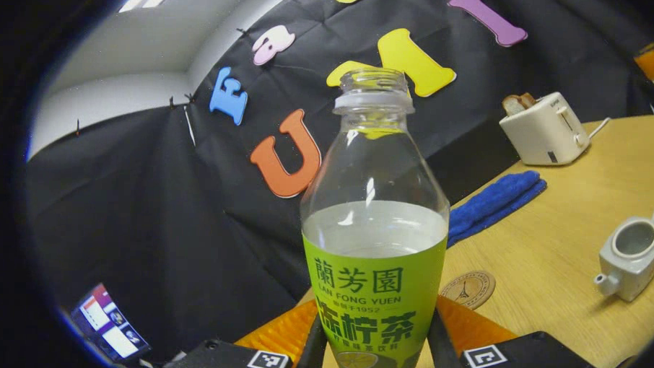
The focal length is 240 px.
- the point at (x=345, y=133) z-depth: 9 centimeters
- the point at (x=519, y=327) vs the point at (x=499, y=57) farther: The point at (x=499, y=57)
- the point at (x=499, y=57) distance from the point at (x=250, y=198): 102 centimeters
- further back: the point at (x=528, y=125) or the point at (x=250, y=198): The point at (x=250, y=198)
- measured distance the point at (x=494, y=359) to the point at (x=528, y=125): 51 centimeters
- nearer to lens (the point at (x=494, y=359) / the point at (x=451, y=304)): The point at (x=494, y=359)
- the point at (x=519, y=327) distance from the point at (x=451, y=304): 14 centimeters
